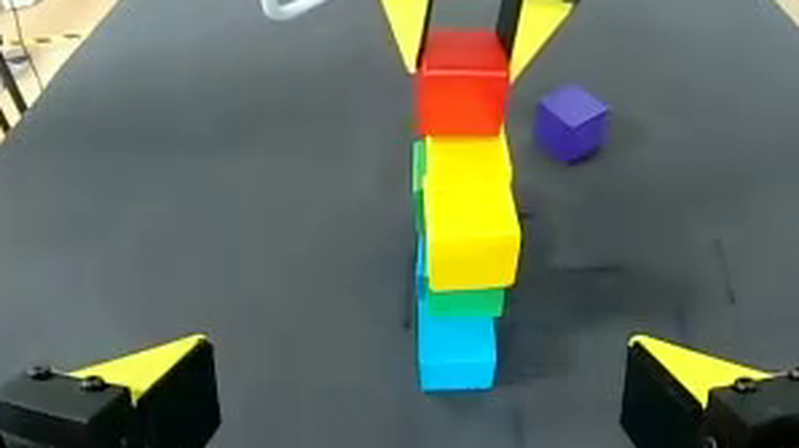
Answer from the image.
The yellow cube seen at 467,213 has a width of 3 centimeters.
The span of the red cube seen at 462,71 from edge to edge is 3 centimeters.
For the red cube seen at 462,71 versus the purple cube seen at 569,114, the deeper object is the purple cube.
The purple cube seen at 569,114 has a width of 4 centimeters.
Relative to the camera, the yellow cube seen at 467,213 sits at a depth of 19 centimeters.
